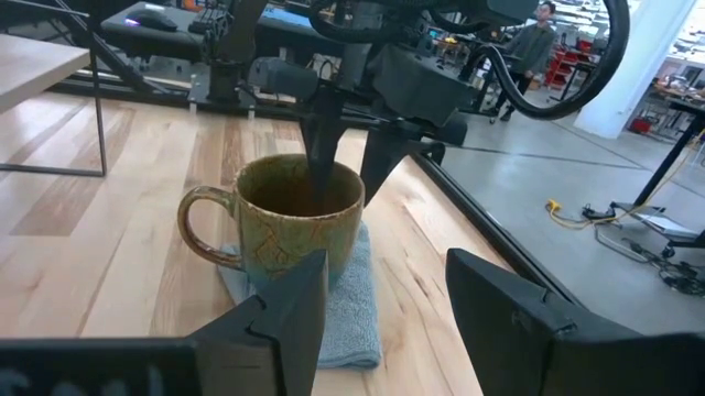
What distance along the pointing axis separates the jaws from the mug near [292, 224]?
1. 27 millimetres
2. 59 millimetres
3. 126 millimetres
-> 3
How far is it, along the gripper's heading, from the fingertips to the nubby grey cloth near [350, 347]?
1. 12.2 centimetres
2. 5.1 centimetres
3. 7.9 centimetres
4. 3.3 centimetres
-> 1
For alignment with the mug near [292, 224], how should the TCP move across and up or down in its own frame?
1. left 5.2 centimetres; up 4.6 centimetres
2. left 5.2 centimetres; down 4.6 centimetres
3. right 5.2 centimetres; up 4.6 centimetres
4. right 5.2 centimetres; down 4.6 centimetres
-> 2
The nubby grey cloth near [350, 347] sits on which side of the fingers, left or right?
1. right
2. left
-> 2
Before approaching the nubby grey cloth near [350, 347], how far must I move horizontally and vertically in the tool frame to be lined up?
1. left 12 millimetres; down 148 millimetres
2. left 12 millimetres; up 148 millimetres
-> 1
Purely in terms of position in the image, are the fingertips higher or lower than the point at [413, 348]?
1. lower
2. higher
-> 2
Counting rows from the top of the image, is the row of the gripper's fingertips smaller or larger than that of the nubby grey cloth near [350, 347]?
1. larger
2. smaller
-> 2
